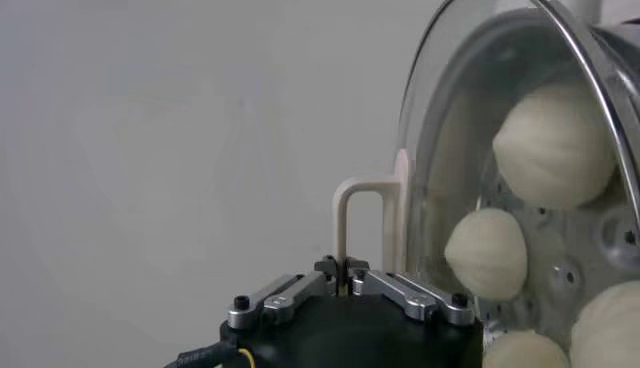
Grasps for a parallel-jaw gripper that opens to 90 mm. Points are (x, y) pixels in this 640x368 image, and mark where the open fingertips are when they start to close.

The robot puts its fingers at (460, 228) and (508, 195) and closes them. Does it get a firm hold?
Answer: No

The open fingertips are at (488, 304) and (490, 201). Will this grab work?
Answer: Yes

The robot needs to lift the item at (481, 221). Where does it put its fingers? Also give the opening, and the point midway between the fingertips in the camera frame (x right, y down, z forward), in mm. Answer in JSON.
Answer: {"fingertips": [[487, 202], [497, 307]], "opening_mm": 88, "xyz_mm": [144, 56, 279]}

